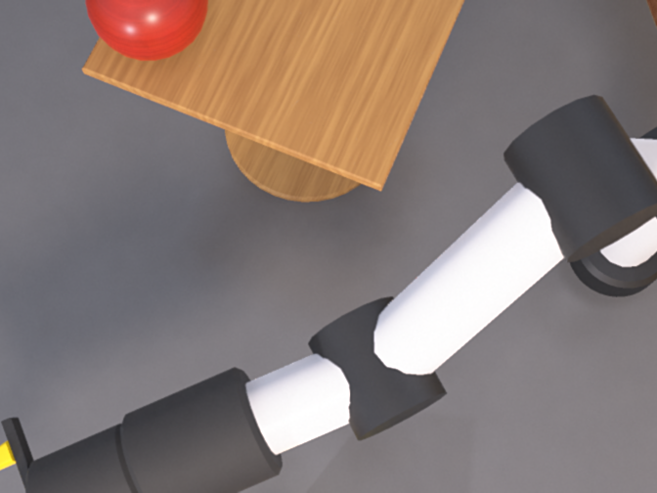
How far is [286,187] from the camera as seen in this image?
77.7cm

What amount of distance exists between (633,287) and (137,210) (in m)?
0.384

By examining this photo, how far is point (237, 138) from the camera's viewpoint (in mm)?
789

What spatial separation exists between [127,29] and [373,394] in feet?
0.782

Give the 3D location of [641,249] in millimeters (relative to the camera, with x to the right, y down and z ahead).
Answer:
(218, 2, 687)

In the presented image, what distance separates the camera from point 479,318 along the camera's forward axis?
502 millimetres

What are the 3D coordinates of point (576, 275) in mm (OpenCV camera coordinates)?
(190, 22, 758)

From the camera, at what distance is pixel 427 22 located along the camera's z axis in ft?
1.945

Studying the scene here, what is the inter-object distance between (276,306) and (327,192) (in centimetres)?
9.9

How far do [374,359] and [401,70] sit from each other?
0.176m

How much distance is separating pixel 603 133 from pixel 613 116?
19 mm

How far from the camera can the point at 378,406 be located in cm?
51.7

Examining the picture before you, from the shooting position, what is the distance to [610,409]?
732 mm

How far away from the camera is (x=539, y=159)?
0.462m

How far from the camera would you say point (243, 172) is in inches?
30.82

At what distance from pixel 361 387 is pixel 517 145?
0.499ft

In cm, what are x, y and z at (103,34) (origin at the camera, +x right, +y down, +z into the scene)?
(-12.6, -11.8, 55.0)

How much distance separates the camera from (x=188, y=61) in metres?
0.587
